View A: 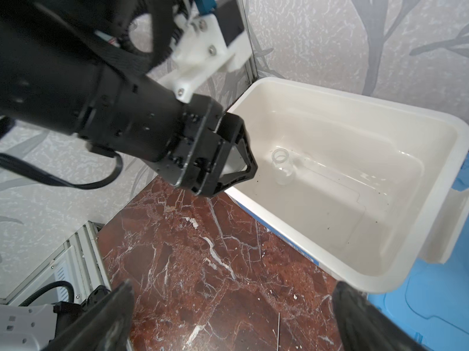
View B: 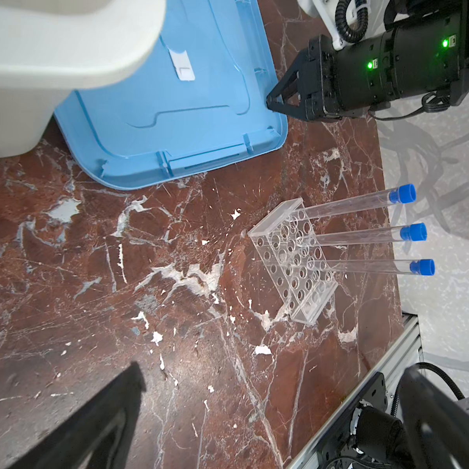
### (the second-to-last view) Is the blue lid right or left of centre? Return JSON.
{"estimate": "right"}

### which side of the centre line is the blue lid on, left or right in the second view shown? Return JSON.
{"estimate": "left"}

